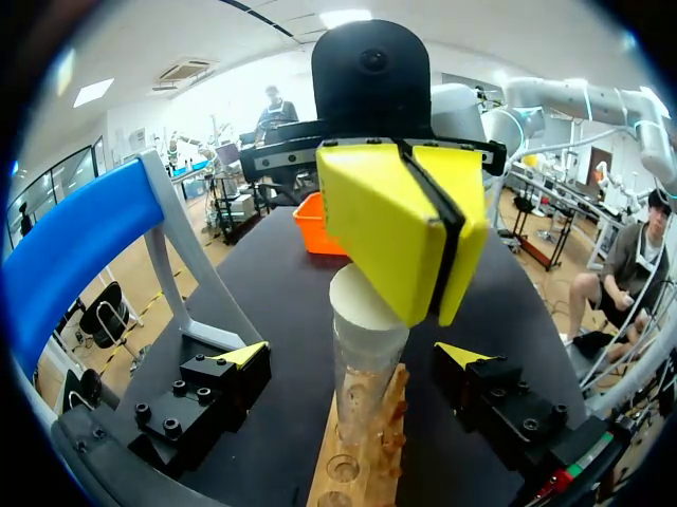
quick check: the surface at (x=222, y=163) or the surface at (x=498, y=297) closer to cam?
It's the surface at (x=498, y=297).
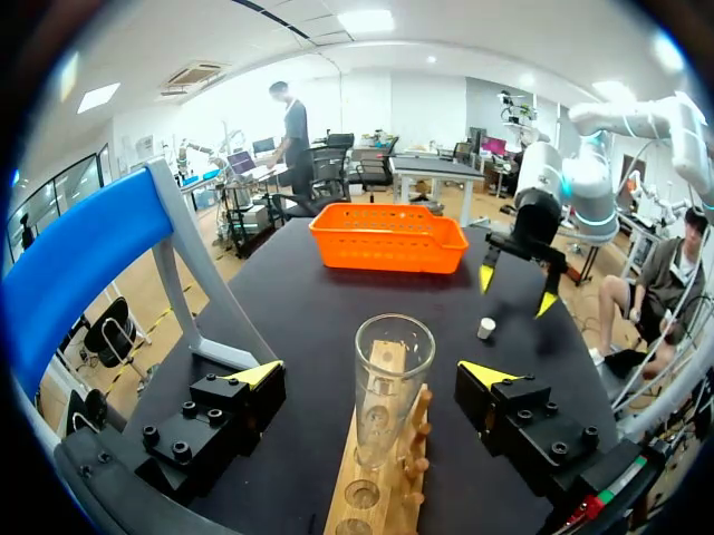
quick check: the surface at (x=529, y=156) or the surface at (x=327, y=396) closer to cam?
It's the surface at (x=327, y=396).
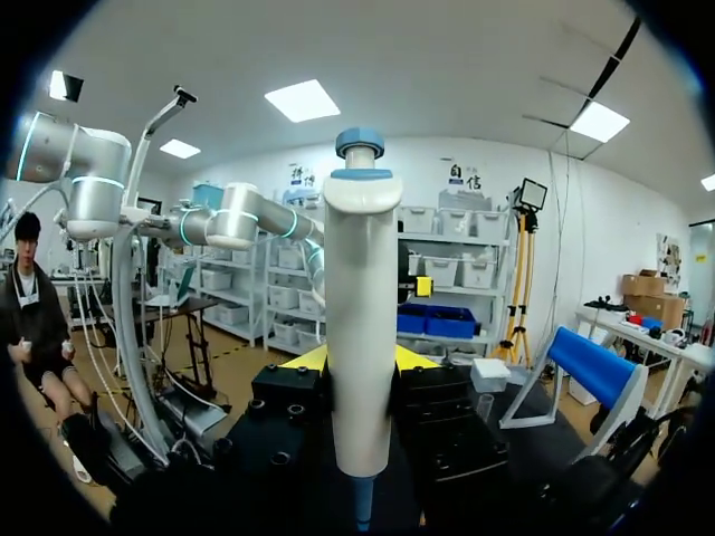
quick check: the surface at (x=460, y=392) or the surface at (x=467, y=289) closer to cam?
It's the surface at (x=460, y=392).
